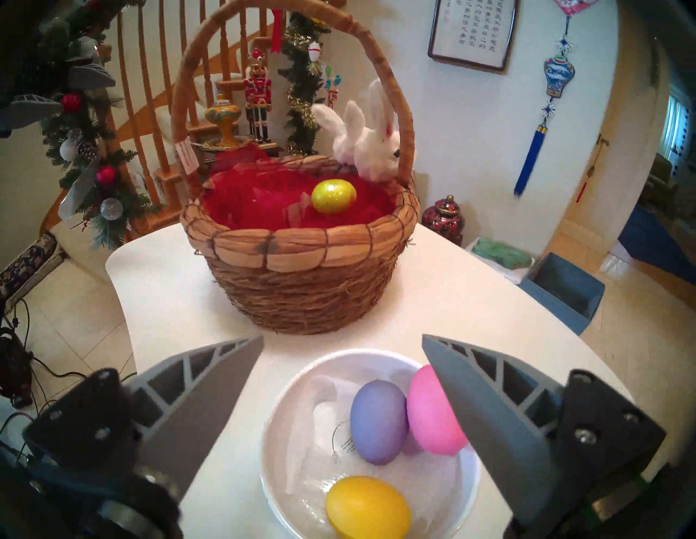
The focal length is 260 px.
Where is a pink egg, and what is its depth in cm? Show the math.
Position in the image: (426, 410)
Edges: (412, 378), (448, 455)
Apparent size = sqrt((448 - 412)^2 + (455 - 378)^2) = 85 px
Actual size: about 4.9 cm
Depth = focal length * actual size / apparent size = 260 * 4.9 / 85 = 15.0 cm
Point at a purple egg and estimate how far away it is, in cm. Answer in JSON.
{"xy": [379, 421], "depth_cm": 16.2}
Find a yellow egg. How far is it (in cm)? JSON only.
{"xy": [366, 506], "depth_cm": 12.4}
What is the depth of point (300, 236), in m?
0.189
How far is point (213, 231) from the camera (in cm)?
19.8
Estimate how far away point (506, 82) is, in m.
1.006
